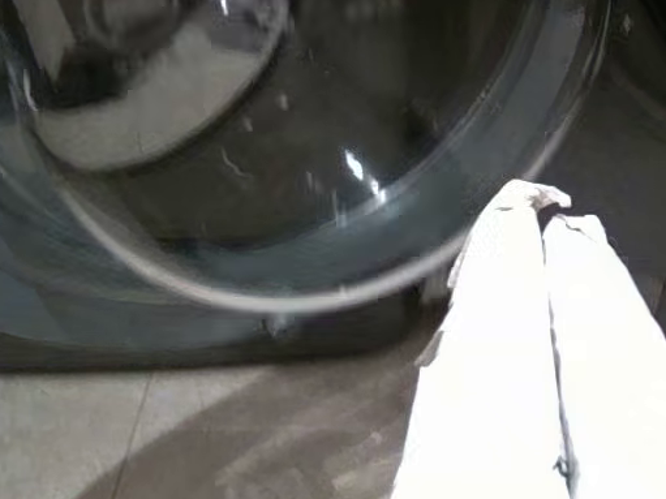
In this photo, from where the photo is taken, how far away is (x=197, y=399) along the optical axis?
1.002m

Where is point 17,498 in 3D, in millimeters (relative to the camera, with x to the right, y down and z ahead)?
(-322, 258, 929)

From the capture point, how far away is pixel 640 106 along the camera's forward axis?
0.763 meters

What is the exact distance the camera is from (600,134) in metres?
0.767

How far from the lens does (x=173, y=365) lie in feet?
3.381

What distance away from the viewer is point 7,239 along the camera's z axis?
1.695 feet

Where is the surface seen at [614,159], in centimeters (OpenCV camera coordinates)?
(26.7, -8.7, 78.5)

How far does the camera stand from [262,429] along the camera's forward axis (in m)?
0.964

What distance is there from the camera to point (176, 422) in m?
0.980

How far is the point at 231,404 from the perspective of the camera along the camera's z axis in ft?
3.251

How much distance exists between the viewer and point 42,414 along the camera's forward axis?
1.001 meters
